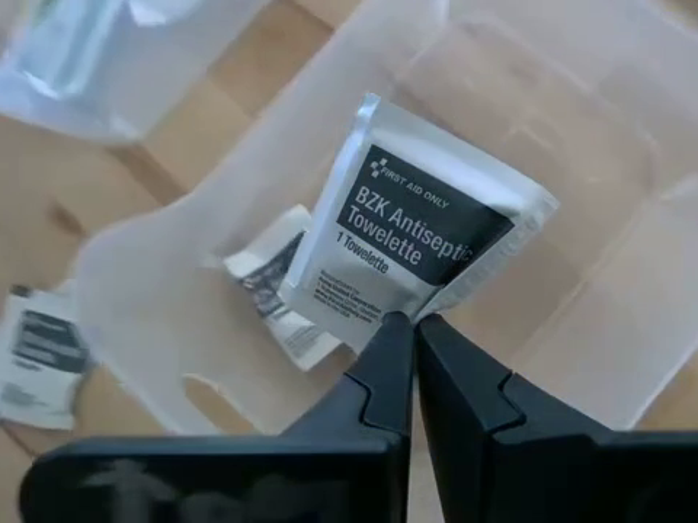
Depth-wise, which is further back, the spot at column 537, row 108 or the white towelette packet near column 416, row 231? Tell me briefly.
The farther one is the spot at column 537, row 108.

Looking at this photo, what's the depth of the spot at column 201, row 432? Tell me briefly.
Roughly 20.7 cm from the viewpoint.

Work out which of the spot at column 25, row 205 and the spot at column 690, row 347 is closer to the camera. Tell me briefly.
Looks like the spot at column 690, row 347.

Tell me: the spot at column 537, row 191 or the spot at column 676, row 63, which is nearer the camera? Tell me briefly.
The spot at column 537, row 191 sits closer.

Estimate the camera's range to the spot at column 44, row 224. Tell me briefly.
About 22.4 cm from the camera.

